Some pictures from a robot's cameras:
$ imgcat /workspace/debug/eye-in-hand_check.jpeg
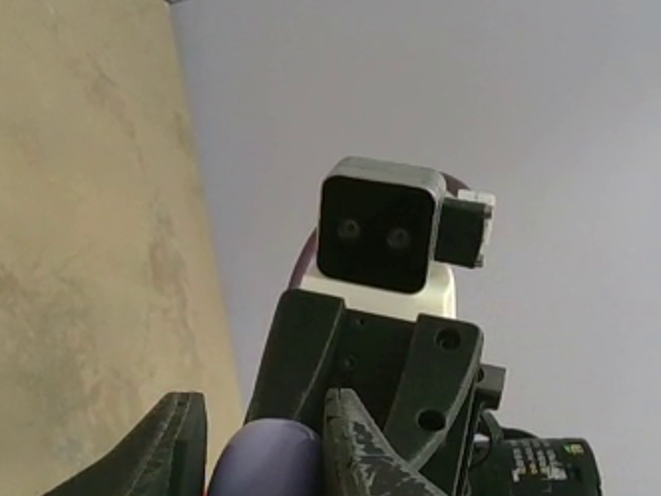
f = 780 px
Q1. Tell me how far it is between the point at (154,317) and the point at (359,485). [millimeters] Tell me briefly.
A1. About 476 mm.

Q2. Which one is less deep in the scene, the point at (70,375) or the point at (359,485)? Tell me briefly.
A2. The point at (359,485), by the look of it.

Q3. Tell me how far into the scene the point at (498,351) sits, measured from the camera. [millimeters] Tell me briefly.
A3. I'd estimate 738 mm.

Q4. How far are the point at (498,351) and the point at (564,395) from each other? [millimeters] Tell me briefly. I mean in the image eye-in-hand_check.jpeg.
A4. 72 mm

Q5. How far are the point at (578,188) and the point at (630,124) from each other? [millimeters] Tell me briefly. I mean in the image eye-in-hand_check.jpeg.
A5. 79 mm or so.

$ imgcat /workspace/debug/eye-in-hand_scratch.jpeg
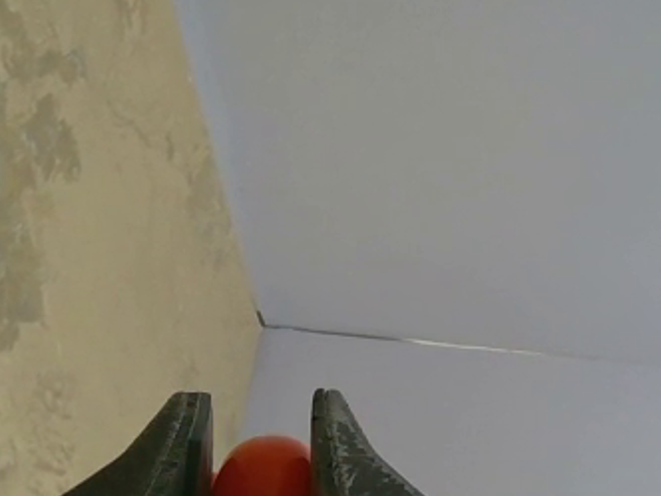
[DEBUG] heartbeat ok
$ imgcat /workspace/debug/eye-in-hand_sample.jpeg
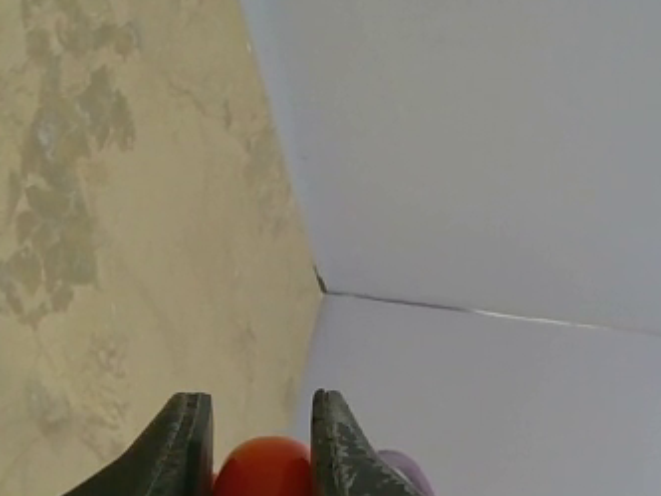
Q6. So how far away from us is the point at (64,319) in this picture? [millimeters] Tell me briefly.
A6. Depth: 405 mm.

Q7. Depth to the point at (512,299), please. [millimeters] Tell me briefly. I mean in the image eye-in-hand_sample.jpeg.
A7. It's 935 mm away.

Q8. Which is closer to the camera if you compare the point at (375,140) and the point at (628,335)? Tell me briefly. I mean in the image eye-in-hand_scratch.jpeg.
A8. The point at (375,140), it seems.

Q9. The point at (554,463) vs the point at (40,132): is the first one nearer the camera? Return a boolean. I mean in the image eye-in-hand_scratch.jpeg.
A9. False

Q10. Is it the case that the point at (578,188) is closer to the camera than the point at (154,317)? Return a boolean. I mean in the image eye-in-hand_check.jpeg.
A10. False

